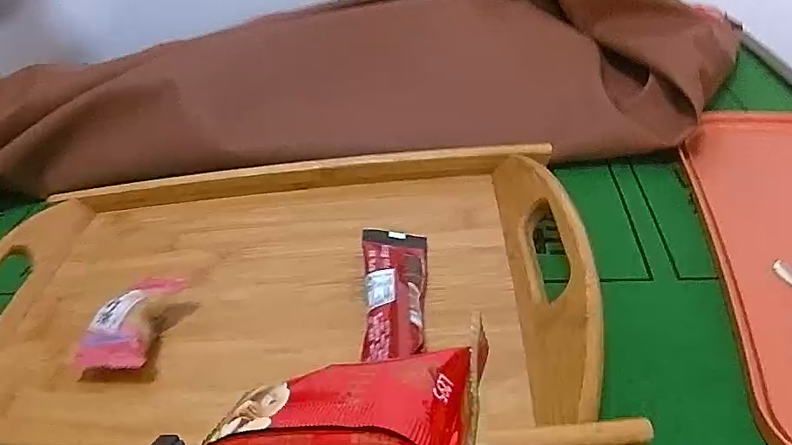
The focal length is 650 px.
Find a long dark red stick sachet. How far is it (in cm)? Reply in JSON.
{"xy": [395, 295], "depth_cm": 30.8}
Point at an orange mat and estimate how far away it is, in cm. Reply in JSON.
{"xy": [756, 225], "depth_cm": 33.3}
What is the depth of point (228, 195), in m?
0.459
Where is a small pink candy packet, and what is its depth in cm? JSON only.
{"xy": [125, 334], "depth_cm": 31.5}
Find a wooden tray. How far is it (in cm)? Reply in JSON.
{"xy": [204, 376], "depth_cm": 31.6}
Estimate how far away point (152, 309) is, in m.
0.333
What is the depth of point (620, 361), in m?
0.283
